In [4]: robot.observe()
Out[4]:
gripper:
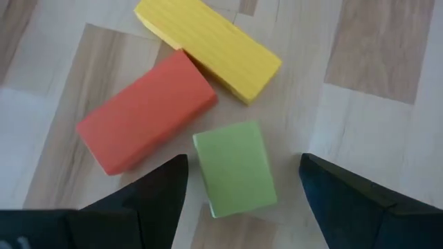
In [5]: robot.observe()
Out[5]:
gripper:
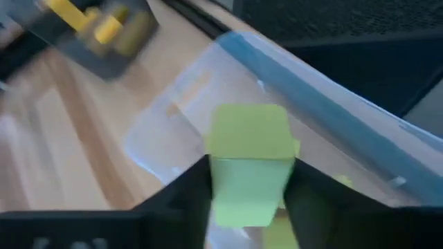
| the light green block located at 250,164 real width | 0.031 m |
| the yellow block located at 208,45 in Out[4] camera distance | 0.104 m |
